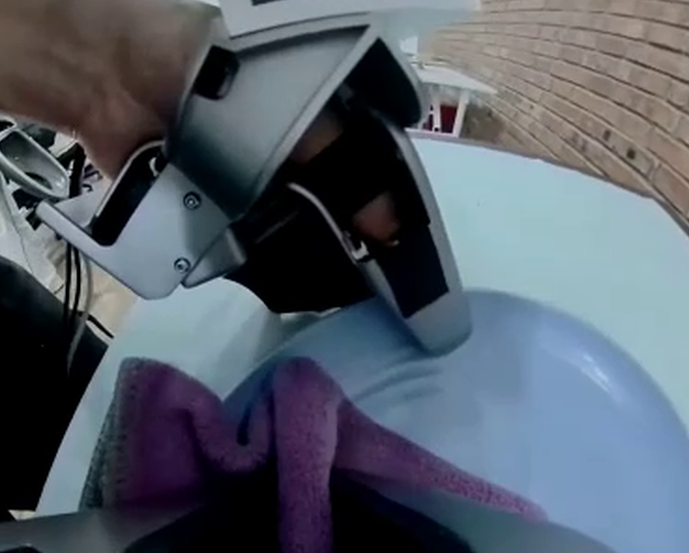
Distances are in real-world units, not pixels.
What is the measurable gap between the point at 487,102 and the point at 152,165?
1.690m

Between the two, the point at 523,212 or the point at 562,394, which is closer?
the point at 562,394

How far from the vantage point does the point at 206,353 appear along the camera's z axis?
13.9 centimetres

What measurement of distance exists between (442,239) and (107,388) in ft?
0.589

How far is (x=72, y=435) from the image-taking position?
9.4 cm

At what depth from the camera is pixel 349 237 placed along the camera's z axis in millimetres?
88

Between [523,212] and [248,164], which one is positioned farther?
[523,212]

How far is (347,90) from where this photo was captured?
7.0 centimetres

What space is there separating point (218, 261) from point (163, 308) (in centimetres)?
10.3

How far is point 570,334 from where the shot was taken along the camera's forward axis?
128 millimetres

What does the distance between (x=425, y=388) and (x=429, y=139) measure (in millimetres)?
398

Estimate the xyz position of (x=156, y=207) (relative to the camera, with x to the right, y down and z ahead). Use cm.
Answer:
(-5.5, -2.3, 7.5)

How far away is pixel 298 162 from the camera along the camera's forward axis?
78 mm

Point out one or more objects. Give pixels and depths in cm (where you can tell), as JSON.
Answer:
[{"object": "plate", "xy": [594, 437]}, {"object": "cloth", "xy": [291, 490], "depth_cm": 7.9}]

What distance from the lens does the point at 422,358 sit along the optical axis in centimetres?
13.0

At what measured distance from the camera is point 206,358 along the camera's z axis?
13.7cm

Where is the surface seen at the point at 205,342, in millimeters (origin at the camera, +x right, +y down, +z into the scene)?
(-79, 36, 145)

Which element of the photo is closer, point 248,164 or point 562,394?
point 248,164
